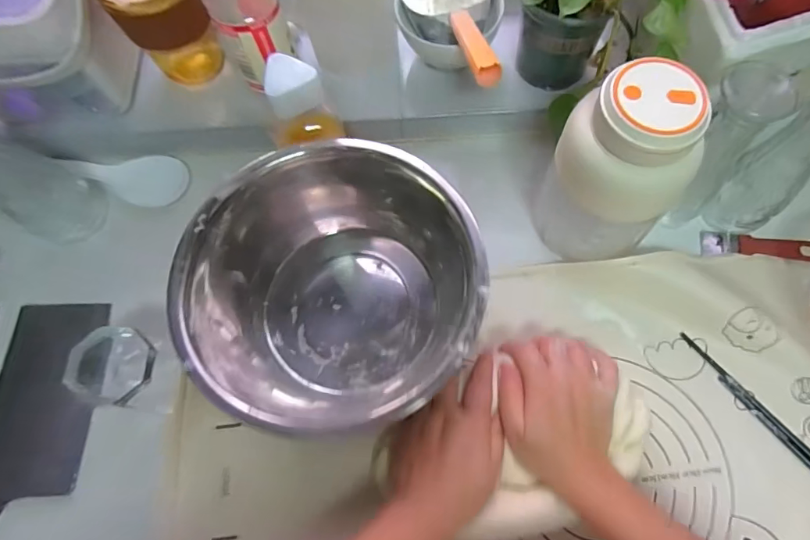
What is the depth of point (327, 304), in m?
0.385
